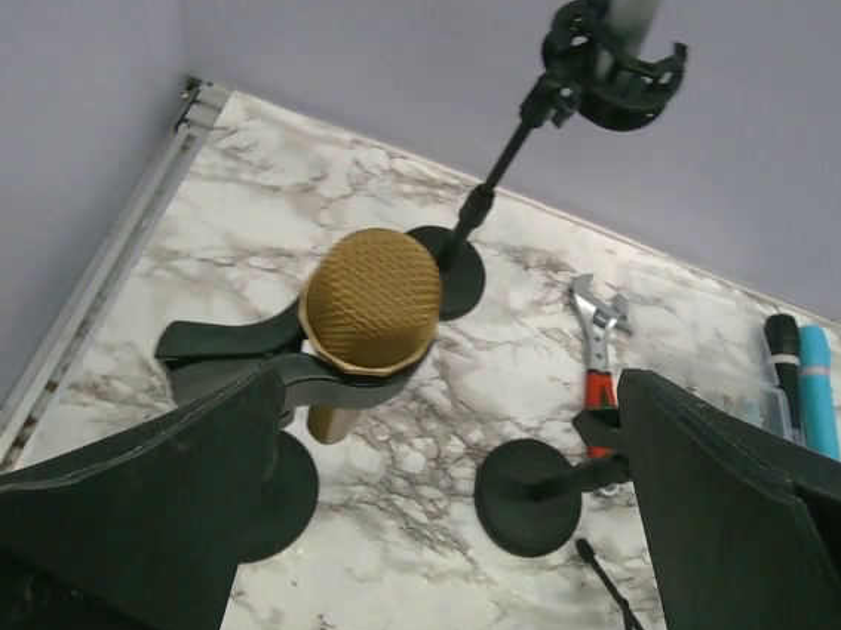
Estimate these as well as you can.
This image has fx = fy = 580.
Q: Give your best guess for how wide the gold microphone located at (371,300) is. Measure in m. Round it. Answer in a sentence.
A: The gold microphone located at (371,300) measures 0.04 m across.
Q: What distance is the black microphone located at (782,337) from the camera at in m? Round it. Answer in a sentence.
A: The picture puts the black microphone located at (782,337) at a depth of 0.74 m.
